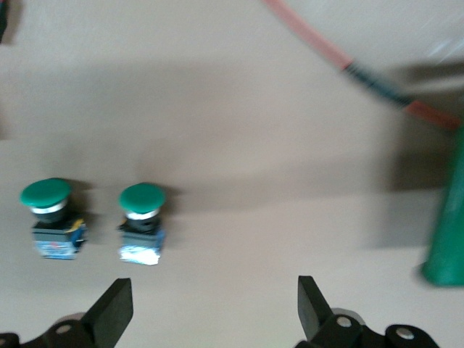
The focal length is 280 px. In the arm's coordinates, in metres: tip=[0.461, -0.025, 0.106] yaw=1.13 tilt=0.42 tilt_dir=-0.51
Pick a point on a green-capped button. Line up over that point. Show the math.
Green-capped button: at (141, 199)
Going straight down, the gripper lands at: (226, 181)
Error right in the picture: about -0.076 m
Error up in the picture: about -0.004 m
Picture right, in the arm's axes = (cos(yaw), sin(yaw)) = (cos(1.13), sin(1.13)) = (0.427, 0.904)
Picture up, in the arm's axes = (-sin(yaw), cos(yaw)) = (-0.904, 0.427)
Move = error right * picture right + error up * picture up = -0.076 * (0.427, 0.904) + (-0.004) * (-0.904, 0.427) = (-0.029, -0.070) m
Goal = tip + move = (0.461, -0.025) + (-0.029, -0.070) = (0.432, -0.095) m
Length of the move = sqrt((-0.029)^2 + (-0.070)^2) = 0.076 m
Lined up to begin with (within 0.02 m)? 0.076 >= 0.02, so no
